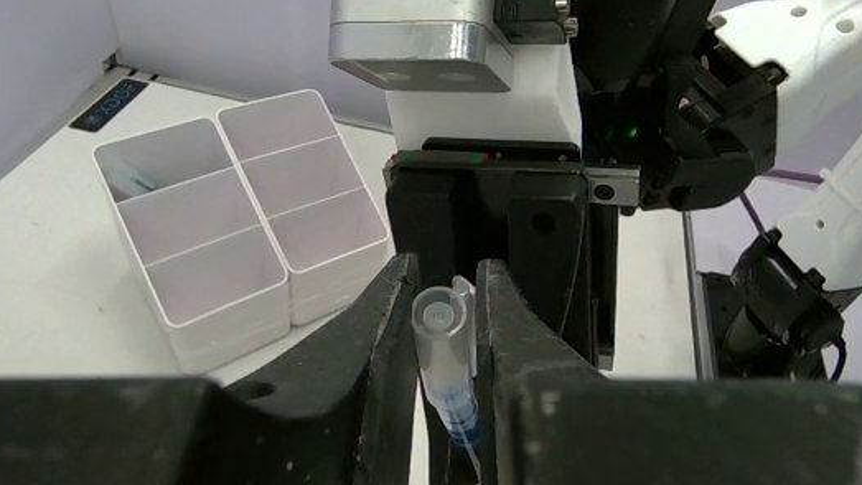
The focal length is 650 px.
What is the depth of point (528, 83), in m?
0.182
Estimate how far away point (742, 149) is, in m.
0.290
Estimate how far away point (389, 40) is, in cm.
15.6
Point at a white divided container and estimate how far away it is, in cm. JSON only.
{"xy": [213, 276], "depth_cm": 51.2}
